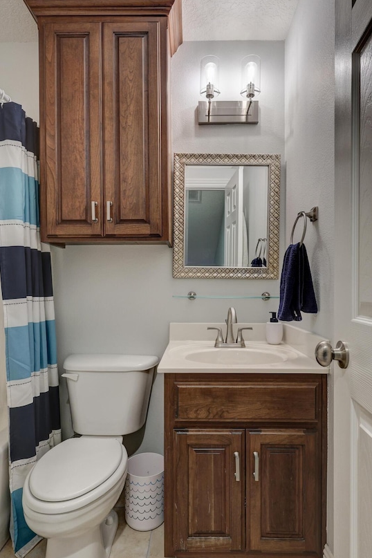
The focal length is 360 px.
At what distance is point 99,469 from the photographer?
135cm

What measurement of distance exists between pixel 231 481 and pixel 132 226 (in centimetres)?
116

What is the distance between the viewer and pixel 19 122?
155cm

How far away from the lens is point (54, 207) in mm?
1670

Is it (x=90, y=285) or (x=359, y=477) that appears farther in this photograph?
(x=90, y=285)

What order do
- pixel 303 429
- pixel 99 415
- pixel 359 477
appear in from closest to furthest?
1. pixel 359 477
2. pixel 303 429
3. pixel 99 415

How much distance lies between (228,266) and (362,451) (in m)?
1.32

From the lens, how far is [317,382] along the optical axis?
4.51ft

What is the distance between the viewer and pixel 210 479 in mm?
1376

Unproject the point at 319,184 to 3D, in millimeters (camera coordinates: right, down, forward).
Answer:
(551, -390, 1492)

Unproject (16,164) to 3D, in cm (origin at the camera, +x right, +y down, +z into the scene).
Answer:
(-71, -48, 154)

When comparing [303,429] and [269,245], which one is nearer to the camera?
[303,429]

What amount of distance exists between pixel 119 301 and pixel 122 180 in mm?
658

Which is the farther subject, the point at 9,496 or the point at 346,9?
the point at 9,496

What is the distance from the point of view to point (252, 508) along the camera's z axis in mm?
1365

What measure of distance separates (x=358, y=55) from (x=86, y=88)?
1.28 metres

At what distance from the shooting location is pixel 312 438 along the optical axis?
1370mm

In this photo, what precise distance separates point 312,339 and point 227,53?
159 cm

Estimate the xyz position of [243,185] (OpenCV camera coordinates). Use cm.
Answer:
(31, -51, 197)

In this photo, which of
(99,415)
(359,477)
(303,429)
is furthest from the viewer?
(99,415)

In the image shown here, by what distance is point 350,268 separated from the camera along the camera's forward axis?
79cm

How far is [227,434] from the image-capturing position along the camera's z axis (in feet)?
4.54

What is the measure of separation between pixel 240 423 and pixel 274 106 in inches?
64.8
